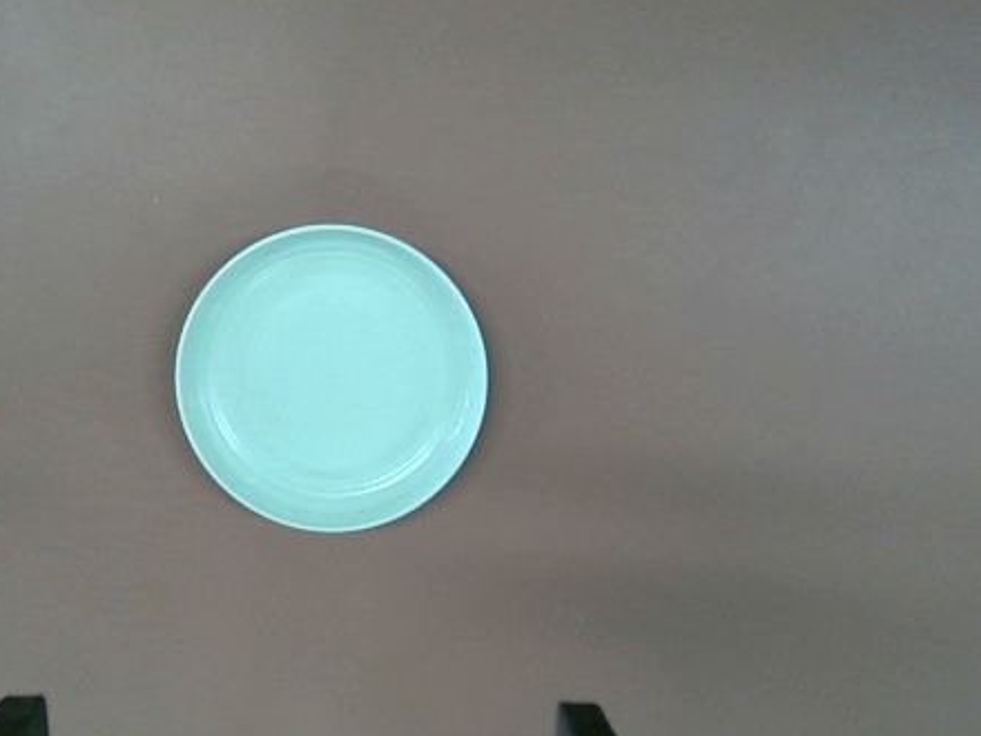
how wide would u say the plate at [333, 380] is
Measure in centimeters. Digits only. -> 19.8
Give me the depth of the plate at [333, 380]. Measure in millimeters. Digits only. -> 570
